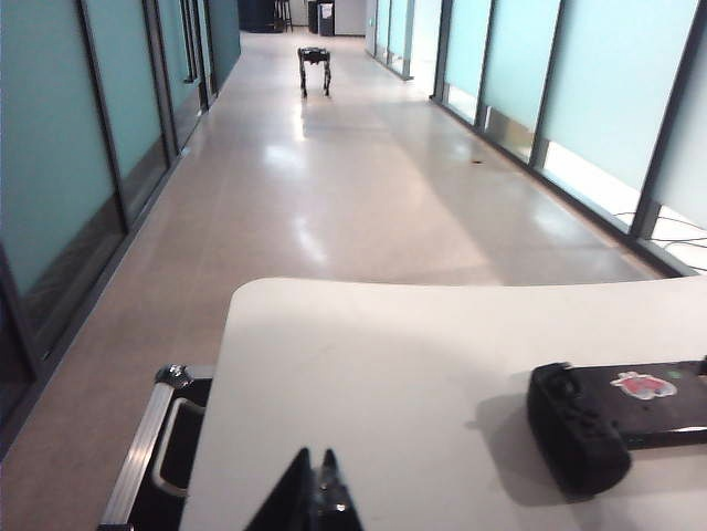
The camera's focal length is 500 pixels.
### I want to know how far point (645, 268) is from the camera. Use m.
2.21

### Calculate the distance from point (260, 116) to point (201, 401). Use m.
4.14

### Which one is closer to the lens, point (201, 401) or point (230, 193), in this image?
point (201, 401)

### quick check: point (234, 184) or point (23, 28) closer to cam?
point (23, 28)

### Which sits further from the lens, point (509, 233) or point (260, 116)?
point (260, 116)

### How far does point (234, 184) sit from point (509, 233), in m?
1.60

